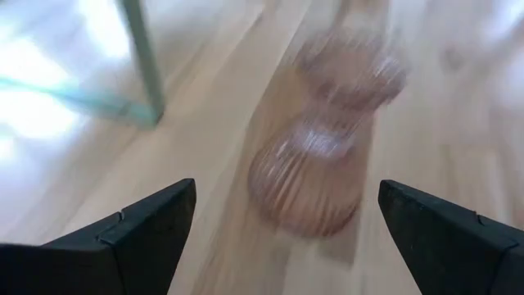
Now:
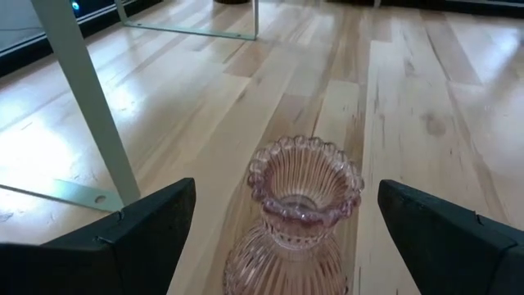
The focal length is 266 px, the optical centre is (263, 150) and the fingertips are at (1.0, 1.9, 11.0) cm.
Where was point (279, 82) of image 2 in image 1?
[298, 7]
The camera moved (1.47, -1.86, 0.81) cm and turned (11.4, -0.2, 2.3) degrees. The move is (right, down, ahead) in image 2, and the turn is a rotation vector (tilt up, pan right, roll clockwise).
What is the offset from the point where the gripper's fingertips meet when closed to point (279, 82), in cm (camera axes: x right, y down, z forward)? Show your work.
Match in image 1: (298, 7)
Lens distortion: small
With the camera's turn undone = (298, 7) rotated by (-11.4, 0.2, -2.3) degrees = (292, 68)
Disparity in y = 68 - 82 = -14 px
Pixels from centre = 68 - 150 = -82 px
Depth = (focal length × move down - pixels from centre × move ahead) / disparity = (266 × (-1.86) - (-82) × 0.81) / (-14) = (-494.76 - (-66.42)) / (-14) = -428.34 / (-14) = 30.6 cm
Right of the camera = (x - centre x) × depth / focal length = (279 - 263) × 30.6 / 266 = 1.8 cm
Down from the camera = (y - centre y) × depth / focal length = (82 - 150) × 30.6 / 266 = -7.8 cm
Offset = (right, down, depth) - fingertips = (1.8, -7.8, 30.6) - (1.0, 1.9, 11.0) = (0.8, -9.7, 19.6) cm
Between the fingers? no
